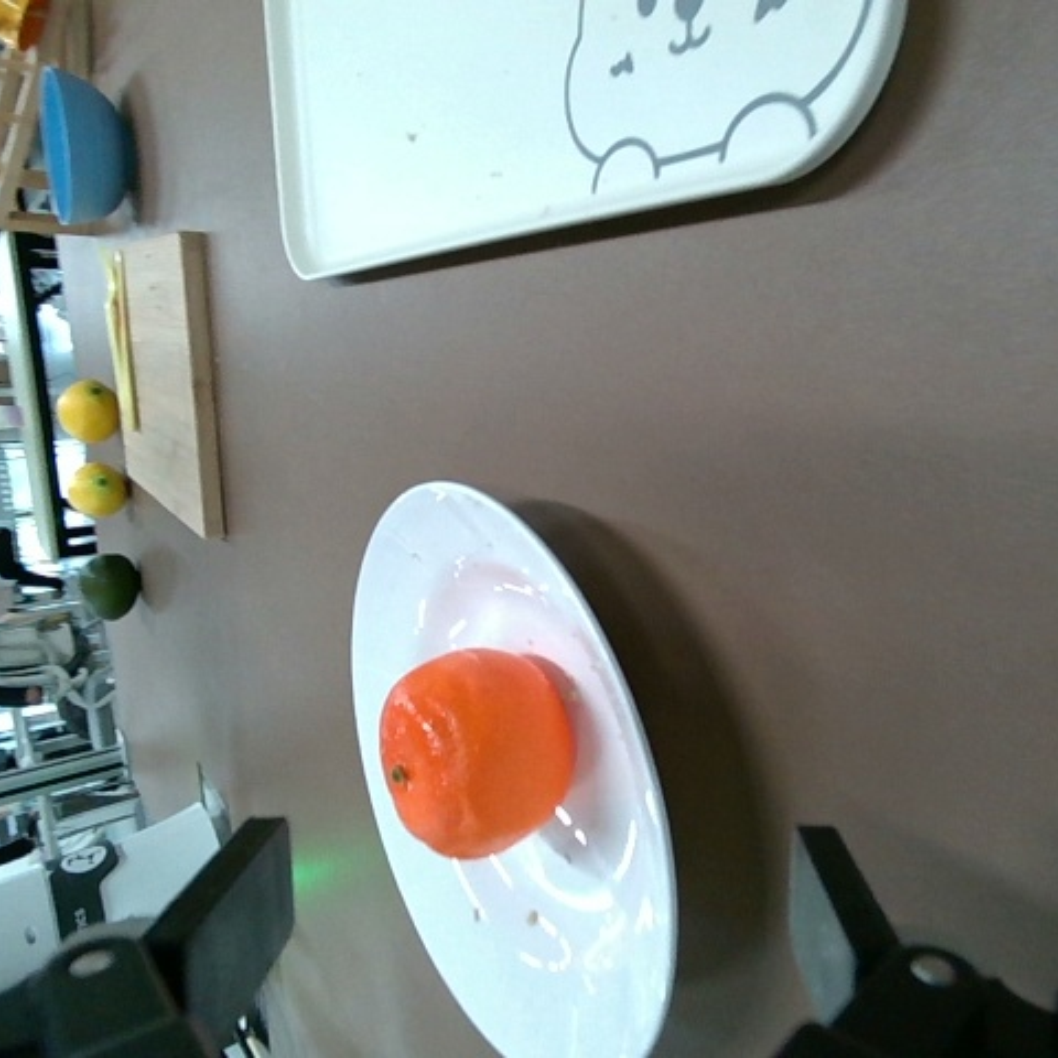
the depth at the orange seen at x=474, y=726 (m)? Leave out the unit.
0.286
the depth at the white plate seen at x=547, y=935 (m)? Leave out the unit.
0.342
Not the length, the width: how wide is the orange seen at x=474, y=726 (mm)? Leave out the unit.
67
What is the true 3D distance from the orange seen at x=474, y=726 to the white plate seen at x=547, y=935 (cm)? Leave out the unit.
11.5
